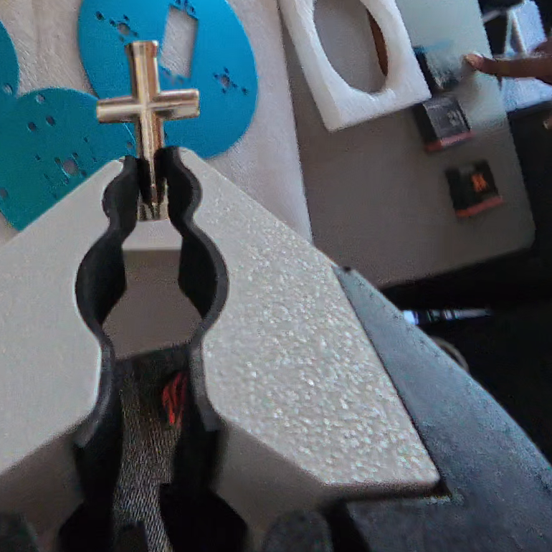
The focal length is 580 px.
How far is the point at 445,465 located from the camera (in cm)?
7.4

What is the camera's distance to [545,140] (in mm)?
587

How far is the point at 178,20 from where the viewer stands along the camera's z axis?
1.028 feet

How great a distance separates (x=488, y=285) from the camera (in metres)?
0.651

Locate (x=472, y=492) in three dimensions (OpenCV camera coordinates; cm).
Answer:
(2.0, 2.3, 7.2)

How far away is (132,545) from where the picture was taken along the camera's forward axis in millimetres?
1006

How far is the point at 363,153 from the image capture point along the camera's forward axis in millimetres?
421

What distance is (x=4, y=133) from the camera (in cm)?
23.5

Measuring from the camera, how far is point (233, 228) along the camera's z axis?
10.6cm

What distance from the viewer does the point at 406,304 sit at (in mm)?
752
